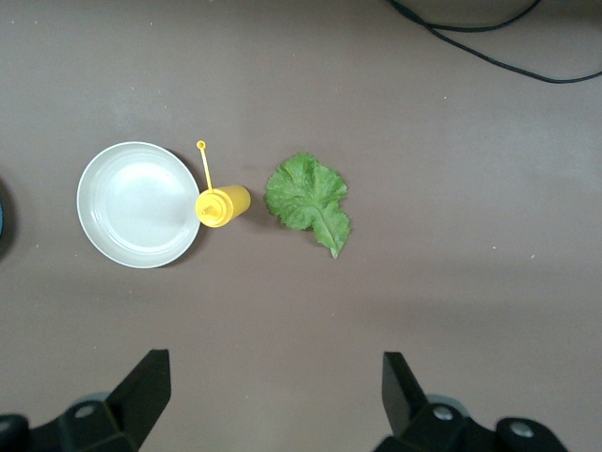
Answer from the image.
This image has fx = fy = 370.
the green lettuce leaf at (309, 200) or the yellow squeeze bottle at (222, 203) farther away	The green lettuce leaf
proximity winner the surface at (35, 94) vs the surface at (474, 437)	The surface at (474, 437)
the surface at (336, 164) observed depth	57.5cm
camera depth of the beige-white plate at (138, 203)	58.6cm
sensor-to-surface at (547, 138) distance	55.9cm
the surface at (238, 353) z-depth	62.5cm
the surface at (448, 275) depth from viewpoint	59.4cm
